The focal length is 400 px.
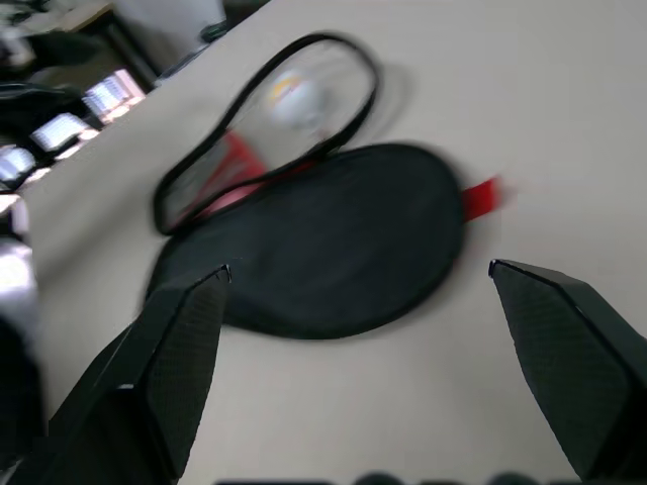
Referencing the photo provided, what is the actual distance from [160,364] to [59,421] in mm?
15

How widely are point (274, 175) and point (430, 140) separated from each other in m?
0.130

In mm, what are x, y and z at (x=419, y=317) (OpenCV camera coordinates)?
(56, 42, 222)

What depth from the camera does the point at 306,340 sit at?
243 millimetres

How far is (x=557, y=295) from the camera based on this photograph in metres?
0.076

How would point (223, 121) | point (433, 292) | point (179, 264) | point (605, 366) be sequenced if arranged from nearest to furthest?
1. point (605, 366)
2. point (433, 292)
3. point (179, 264)
4. point (223, 121)

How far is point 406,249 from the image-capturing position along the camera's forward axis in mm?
249

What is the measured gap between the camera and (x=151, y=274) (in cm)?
33.7

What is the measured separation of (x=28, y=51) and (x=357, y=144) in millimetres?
290

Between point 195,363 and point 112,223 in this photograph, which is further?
point 112,223

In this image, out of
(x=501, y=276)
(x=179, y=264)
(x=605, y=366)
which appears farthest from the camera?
(x=179, y=264)

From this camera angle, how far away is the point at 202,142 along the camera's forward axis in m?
0.444

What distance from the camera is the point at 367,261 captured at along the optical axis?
25.5cm

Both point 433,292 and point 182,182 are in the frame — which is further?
point 182,182

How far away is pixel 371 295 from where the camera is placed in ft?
0.781

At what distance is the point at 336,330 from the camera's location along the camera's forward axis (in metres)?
0.234

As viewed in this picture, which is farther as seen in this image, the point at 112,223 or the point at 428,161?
the point at 112,223

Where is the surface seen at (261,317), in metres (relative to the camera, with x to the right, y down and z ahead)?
(-0.037, 0.049, 0.258)

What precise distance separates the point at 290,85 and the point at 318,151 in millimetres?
96

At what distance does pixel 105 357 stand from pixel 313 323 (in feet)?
0.595

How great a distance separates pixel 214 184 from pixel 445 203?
224mm

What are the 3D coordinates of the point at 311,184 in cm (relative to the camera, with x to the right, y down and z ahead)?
(-0.5, -4.7, 32.1)

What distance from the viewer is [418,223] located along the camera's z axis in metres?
0.257
